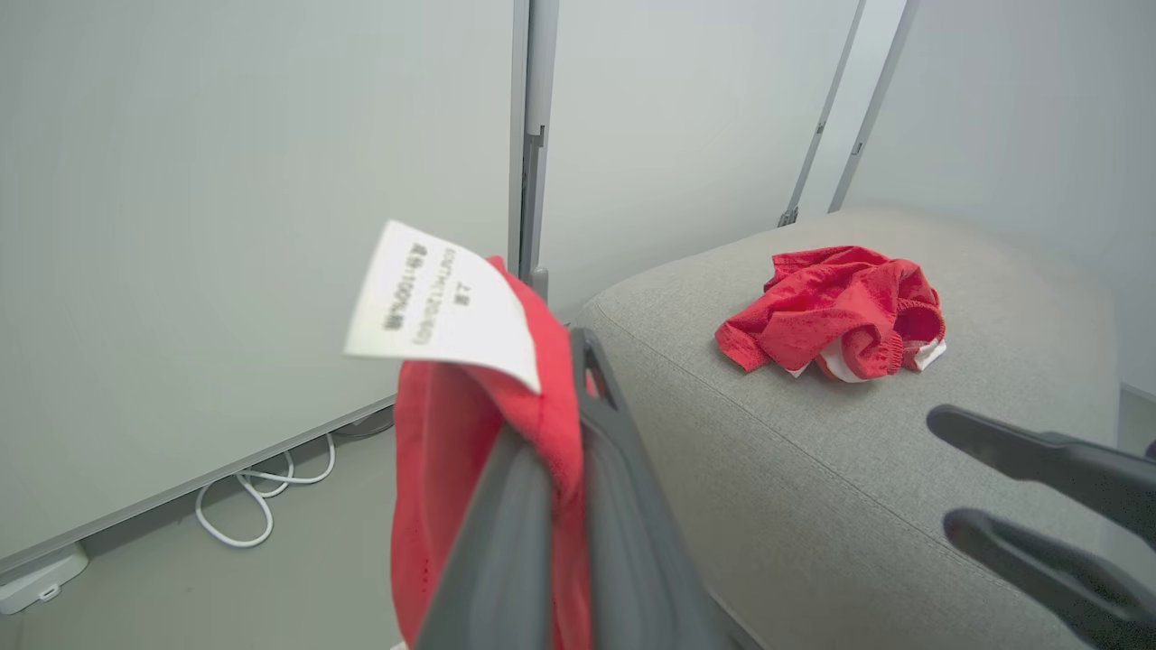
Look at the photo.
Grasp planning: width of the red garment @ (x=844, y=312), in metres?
About 0.202 m.
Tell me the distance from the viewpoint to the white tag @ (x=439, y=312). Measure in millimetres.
It's 66 mm away.
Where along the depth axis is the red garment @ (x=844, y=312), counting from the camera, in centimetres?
The depth is 38.0 cm.
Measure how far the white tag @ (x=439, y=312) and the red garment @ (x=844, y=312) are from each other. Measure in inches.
Best guess: 15.8 in.
